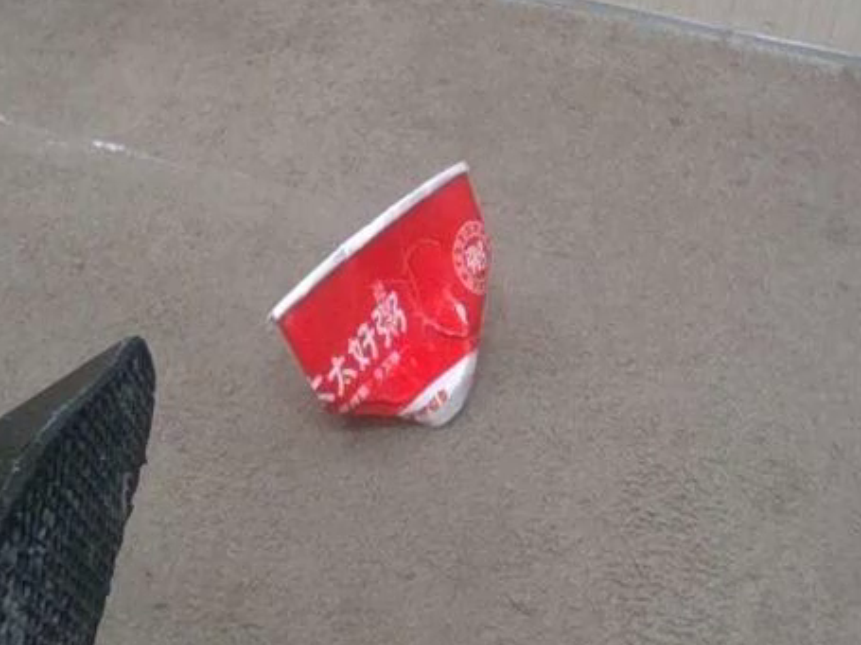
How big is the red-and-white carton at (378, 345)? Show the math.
True size ≈ 13.5 cm
Opposite edges: (315, 393), (491, 260)
Size in pixels = sqrt((491 - 315)^2 + (393 - 260)^2) = 221 px
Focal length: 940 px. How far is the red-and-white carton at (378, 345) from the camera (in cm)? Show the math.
Distance from the camera = focal length * true size / size in pixels = 940 * 13.5 / 221 = 57.4 cm
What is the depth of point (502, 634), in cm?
48.5
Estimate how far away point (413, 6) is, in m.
1.010
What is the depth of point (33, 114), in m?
0.791
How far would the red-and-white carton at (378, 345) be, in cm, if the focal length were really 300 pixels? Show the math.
Distance from the camera = focal length * true size / size in pixels = 300 * 13.5 / 221 = 18.3 cm
